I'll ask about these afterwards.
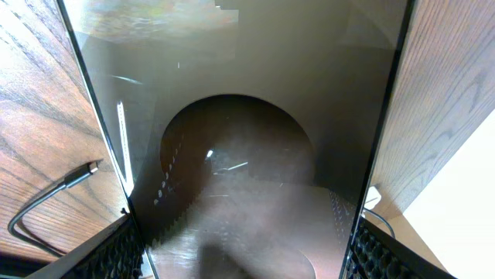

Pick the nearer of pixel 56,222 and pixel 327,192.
pixel 327,192
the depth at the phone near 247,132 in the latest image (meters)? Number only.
0.076
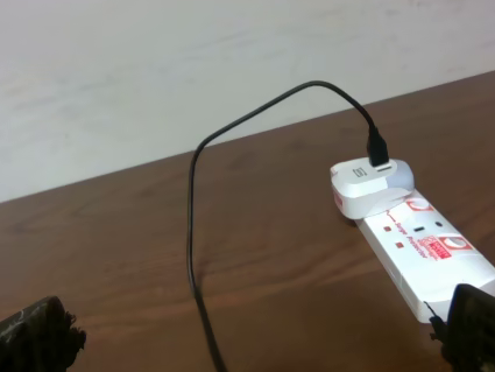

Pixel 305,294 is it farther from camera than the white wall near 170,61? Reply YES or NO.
NO
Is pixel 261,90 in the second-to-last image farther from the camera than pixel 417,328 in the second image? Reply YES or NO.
NO
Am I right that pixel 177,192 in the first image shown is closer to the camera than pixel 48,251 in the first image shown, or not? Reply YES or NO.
YES
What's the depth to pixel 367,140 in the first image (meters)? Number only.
0.075
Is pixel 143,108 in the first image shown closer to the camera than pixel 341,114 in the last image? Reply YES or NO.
YES
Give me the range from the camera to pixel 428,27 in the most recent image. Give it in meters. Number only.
0.564
